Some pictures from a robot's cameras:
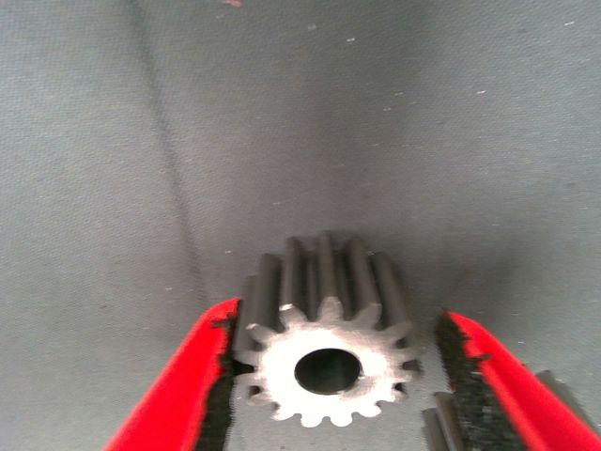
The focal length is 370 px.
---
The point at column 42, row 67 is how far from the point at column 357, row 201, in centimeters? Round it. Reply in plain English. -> ~7 cm
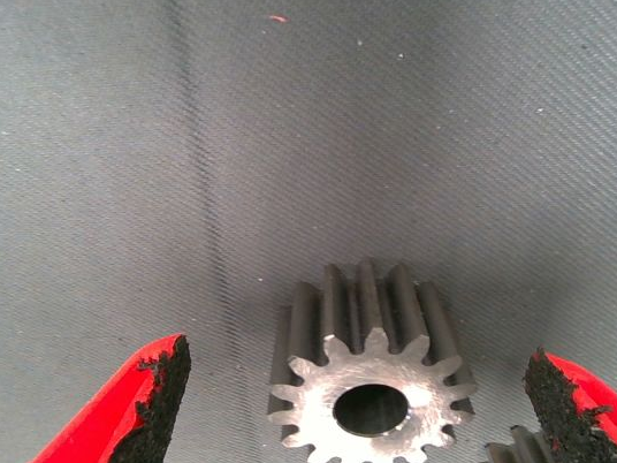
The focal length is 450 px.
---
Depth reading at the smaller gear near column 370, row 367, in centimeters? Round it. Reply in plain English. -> Looks like 8 cm.
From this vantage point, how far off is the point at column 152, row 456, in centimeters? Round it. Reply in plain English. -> Maybe 7 cm.
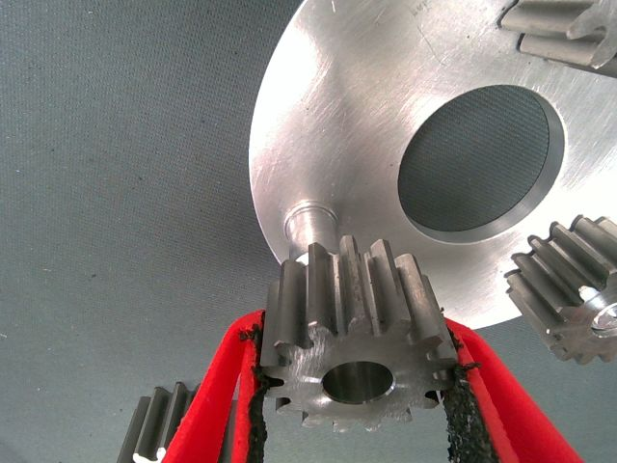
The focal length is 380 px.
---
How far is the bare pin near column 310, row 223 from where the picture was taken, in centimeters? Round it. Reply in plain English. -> It's 11 cm away.
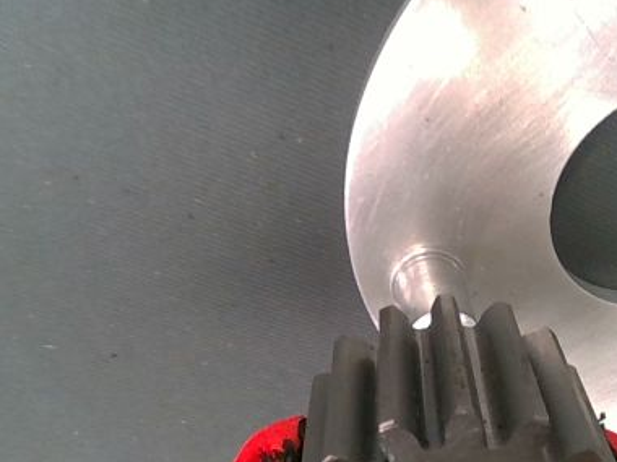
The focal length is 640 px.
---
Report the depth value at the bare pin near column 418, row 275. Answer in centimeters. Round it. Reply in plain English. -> Roughly 13 cm.
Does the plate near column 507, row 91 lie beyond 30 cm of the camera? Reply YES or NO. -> NO
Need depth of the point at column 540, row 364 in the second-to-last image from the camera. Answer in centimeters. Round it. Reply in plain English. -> 19 cm.
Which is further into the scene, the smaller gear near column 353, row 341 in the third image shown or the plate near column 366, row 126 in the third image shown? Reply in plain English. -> My answer is the plate.
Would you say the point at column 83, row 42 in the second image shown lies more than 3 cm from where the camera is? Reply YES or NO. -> YES
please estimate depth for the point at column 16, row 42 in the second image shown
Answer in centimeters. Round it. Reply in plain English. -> 8 cm.
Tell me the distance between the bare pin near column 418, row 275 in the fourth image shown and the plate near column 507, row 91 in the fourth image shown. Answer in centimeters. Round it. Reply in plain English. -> Roughly 4 cm in a straight line.
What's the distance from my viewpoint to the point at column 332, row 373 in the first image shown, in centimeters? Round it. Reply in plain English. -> Close to 9 cm.
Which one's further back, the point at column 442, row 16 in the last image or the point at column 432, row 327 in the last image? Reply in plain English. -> The point at column 442, row 16 in the last image is farther.
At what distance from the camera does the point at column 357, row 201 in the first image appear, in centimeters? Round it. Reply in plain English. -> 9 cm from the camera.
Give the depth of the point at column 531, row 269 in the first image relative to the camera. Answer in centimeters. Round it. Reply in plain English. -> Close to 10 cm.
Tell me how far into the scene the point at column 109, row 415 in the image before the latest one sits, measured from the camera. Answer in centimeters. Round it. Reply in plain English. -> The depth is 18 cm.
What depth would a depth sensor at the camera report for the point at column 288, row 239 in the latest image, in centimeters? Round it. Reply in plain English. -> About 14 cm.
